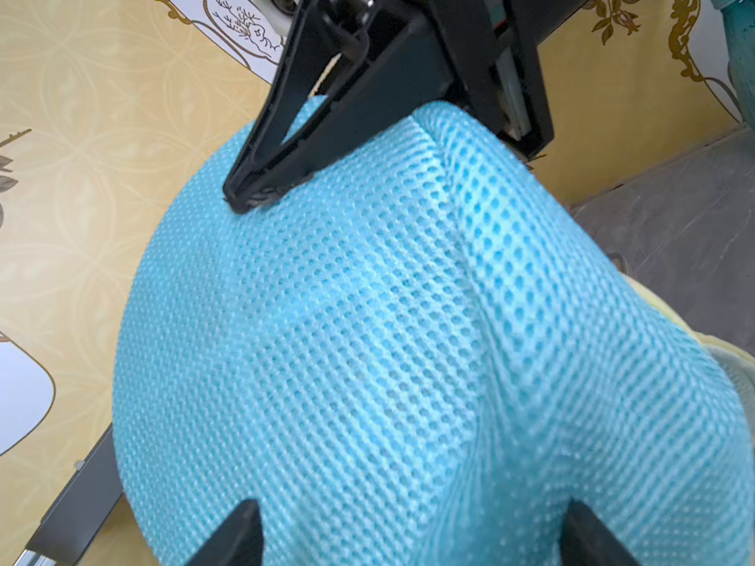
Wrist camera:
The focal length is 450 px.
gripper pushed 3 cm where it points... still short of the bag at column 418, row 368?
No
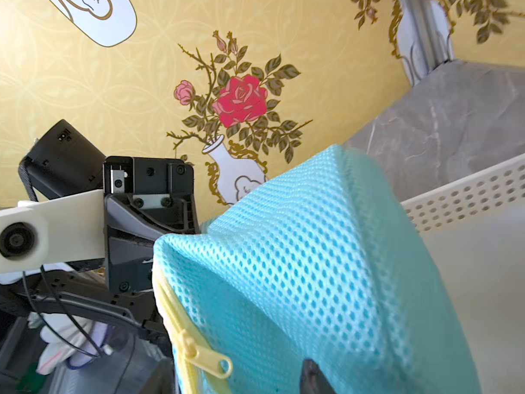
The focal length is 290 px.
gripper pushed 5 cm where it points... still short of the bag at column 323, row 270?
No
